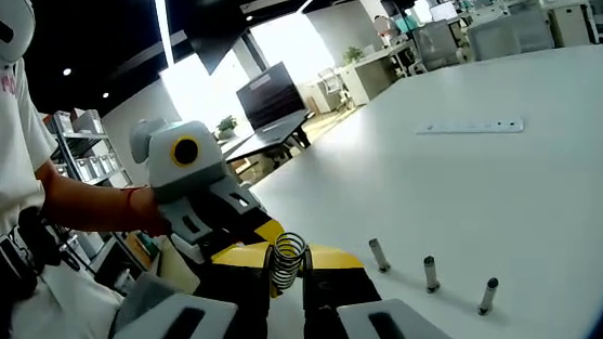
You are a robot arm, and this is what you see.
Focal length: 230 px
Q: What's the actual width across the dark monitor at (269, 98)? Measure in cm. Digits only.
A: 22.0
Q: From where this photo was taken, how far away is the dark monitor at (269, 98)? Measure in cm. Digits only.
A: 103.7
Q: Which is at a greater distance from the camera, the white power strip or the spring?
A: white power strip
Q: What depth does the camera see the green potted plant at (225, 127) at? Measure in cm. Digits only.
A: 325.0
